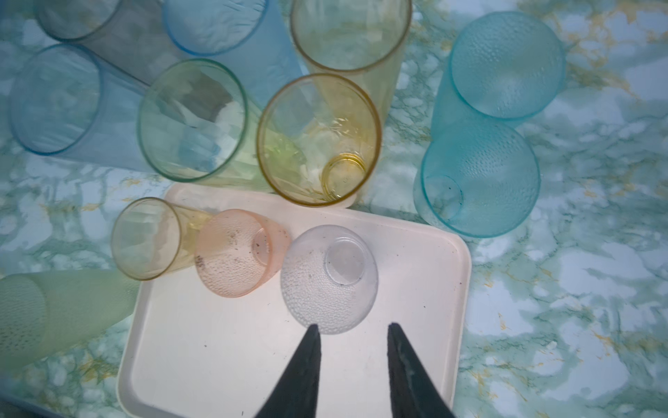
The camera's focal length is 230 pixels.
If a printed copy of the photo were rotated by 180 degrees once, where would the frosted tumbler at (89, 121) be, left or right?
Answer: right
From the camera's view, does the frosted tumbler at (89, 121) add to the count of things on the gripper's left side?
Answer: yes
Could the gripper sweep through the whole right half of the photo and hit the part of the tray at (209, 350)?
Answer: no
